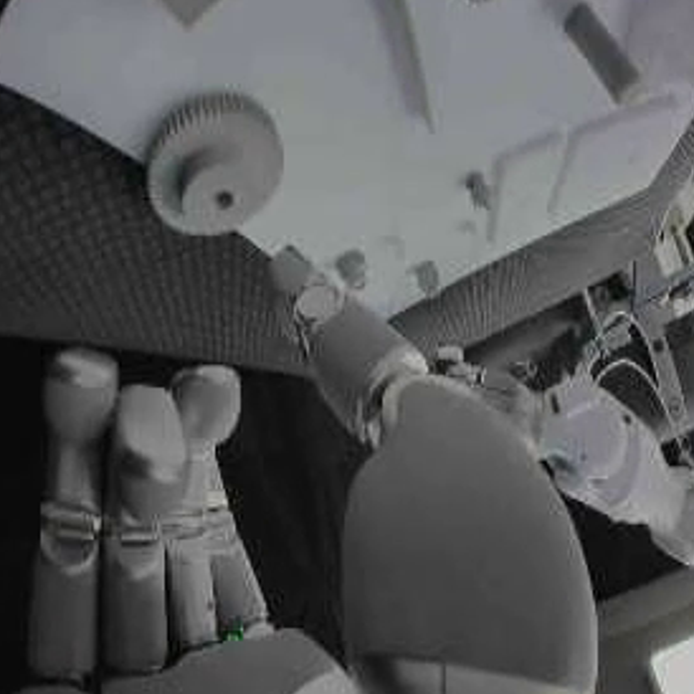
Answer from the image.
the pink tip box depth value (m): Pink tip box not visible.
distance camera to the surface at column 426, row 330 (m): 0.54
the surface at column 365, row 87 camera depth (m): 0.15
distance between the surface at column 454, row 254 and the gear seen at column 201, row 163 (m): 0.26
